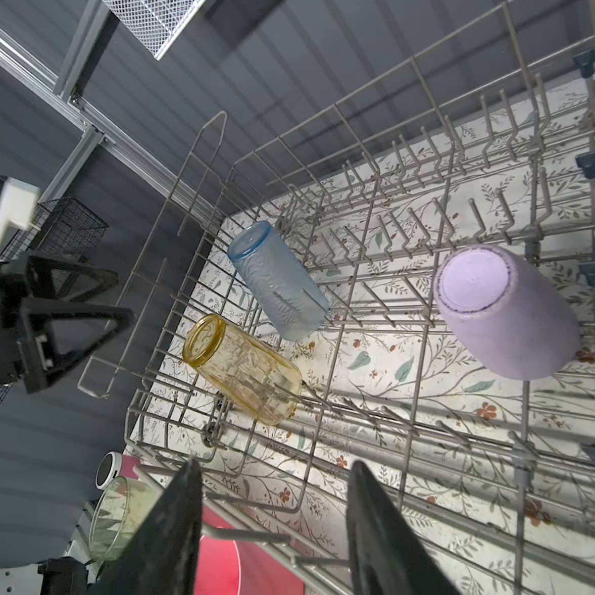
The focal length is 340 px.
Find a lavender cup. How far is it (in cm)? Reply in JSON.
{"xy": [505, 311], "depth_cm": 21.0}
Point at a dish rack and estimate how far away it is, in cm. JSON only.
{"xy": [363, 208], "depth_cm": 56.6}
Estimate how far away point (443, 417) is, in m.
0.340
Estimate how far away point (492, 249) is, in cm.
22.4
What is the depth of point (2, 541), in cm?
66.3
